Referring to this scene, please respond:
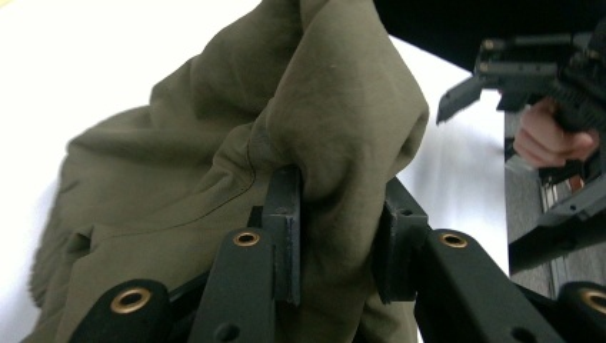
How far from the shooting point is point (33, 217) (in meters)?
0.21

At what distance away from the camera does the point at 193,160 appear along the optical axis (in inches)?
7.30

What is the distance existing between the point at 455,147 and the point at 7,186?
397mm

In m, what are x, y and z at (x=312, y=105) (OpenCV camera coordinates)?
(0.002, -0.017, 0.081)

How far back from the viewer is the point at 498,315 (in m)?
0.05

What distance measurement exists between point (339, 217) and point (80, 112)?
0.26 meters

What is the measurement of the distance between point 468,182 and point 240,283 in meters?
0.33

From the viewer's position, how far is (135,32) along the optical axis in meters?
0.30

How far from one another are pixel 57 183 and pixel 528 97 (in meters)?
0.35

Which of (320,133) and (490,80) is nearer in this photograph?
(320,133)

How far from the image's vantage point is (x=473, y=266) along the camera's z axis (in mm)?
63

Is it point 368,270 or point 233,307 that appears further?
point 368,270

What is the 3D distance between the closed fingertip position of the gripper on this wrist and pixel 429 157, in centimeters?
25.0

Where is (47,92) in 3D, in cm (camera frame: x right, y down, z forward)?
(-20.5, -6.4, 24.8)

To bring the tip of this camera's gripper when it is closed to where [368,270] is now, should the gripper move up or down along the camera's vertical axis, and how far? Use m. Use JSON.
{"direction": "down", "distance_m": 0.021}

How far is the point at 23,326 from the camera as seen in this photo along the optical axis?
7.09 inches

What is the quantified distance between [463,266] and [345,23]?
6.3 centimetres

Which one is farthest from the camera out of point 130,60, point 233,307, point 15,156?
point 130,60

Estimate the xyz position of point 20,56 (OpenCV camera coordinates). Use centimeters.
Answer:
(-23.2, -9.5, 25.4)

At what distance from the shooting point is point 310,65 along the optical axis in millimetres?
81

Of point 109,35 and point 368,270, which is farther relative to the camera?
point 109,35

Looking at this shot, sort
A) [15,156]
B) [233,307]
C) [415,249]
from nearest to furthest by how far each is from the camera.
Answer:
[233,307]
[415,249]
[15,156]

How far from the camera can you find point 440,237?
73mm

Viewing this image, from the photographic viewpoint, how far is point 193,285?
0.221 ft

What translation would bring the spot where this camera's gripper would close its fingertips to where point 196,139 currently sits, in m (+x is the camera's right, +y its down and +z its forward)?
(-0.072, -0.027, 0.069)

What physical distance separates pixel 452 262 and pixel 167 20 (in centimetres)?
34.7

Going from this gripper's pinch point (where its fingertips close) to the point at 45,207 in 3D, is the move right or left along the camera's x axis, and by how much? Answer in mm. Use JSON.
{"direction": "left", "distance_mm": 187}
